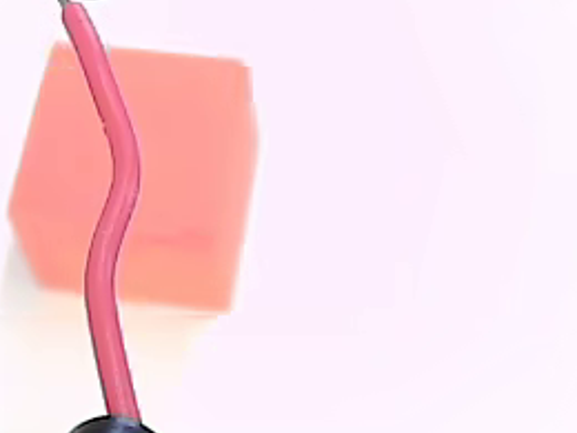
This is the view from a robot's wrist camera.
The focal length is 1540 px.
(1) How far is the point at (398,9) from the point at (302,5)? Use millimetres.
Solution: Roughly 28 millimetres.
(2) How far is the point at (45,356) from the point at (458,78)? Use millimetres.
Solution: Roughly 138 millimetres.
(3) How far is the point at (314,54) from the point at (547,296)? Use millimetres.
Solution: Roughly 98 millimetres.
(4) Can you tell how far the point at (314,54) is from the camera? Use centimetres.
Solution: That's 43.3 centimetres.
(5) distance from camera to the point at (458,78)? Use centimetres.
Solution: That's 42.8 centimetres.
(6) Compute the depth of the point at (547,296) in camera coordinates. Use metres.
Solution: It's 0.395 metres away.
